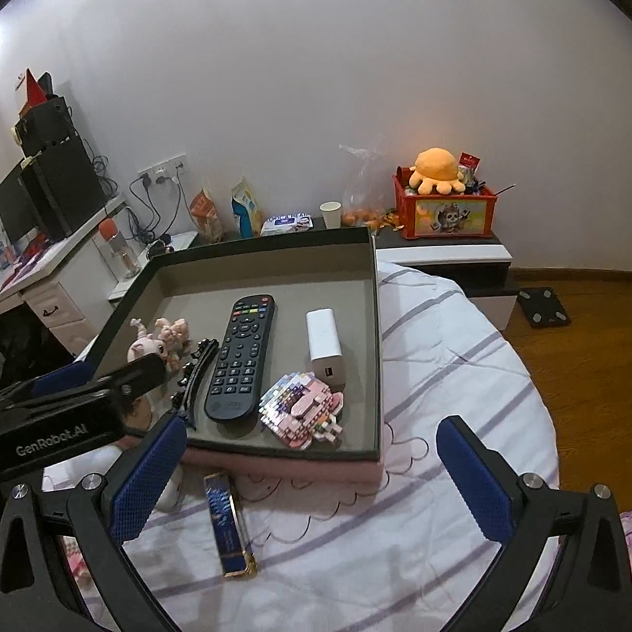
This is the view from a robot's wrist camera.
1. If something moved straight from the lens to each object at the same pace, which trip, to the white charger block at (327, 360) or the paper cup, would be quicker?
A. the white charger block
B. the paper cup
A
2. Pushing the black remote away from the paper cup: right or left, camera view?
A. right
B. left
B
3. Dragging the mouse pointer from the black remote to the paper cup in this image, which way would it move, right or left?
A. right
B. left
A
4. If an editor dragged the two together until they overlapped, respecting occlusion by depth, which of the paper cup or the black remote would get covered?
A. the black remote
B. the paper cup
B
